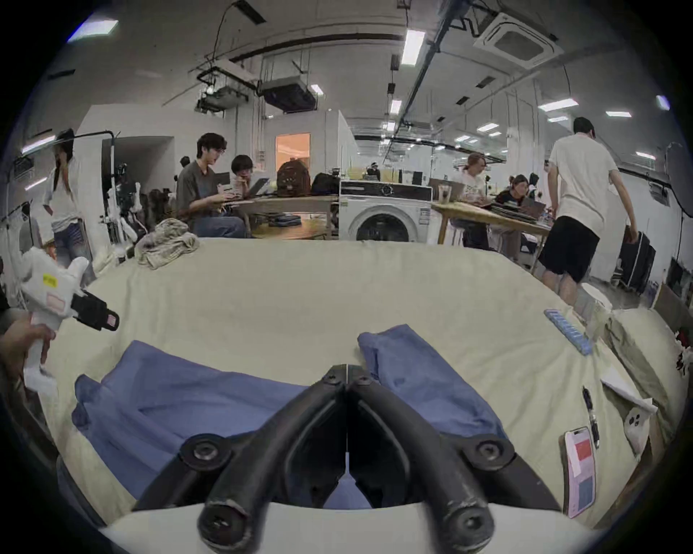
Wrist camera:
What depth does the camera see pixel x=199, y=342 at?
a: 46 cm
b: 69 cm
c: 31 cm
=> c: 31 cm
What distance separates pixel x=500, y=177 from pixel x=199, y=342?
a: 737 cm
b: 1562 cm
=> a: 737 cm
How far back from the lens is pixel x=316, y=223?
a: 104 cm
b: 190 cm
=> b: 190 cm
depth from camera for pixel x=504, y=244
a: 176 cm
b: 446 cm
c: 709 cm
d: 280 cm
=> a: 176 cm
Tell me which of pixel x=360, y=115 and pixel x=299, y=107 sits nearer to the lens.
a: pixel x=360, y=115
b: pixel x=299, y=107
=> b: pixel x=299, y=107
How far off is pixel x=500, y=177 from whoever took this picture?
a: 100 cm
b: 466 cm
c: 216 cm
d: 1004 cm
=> b: 466 cm
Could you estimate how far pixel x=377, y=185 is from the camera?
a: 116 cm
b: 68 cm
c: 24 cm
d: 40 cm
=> a: 116 cm
